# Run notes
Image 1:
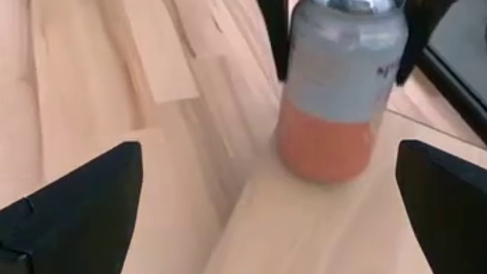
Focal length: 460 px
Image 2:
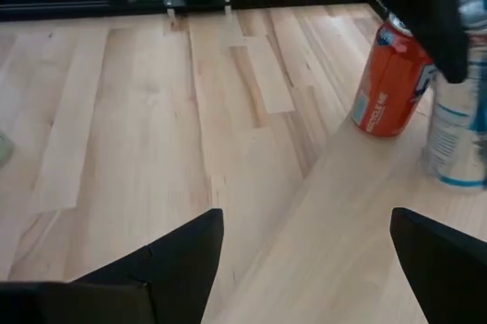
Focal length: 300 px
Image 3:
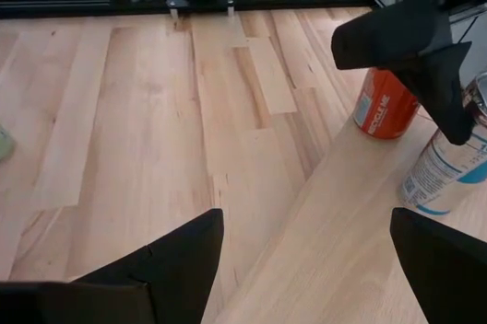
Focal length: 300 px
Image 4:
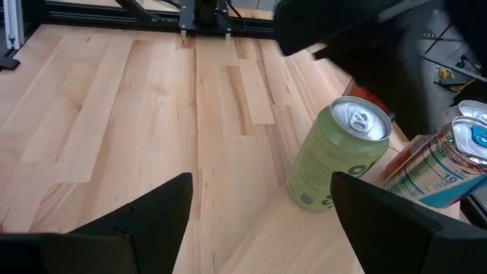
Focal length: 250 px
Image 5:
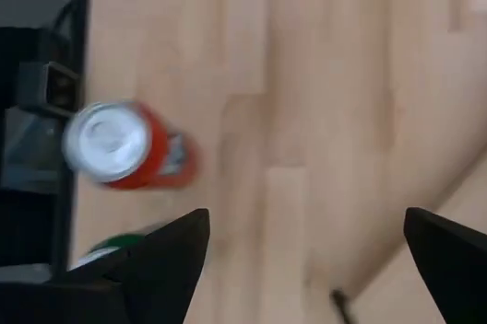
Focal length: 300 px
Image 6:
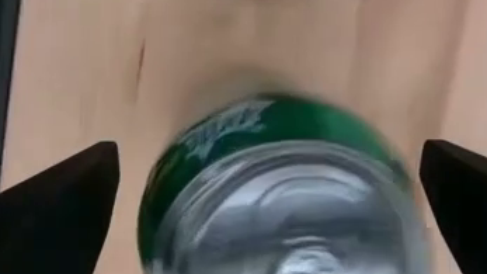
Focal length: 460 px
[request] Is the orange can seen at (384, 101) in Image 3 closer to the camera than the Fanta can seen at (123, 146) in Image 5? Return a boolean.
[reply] False
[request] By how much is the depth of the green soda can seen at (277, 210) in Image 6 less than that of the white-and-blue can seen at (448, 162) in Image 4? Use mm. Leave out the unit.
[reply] 112
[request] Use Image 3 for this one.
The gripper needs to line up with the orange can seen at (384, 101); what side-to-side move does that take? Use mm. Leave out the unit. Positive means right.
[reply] +92
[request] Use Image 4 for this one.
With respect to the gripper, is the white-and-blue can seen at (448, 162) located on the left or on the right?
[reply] right
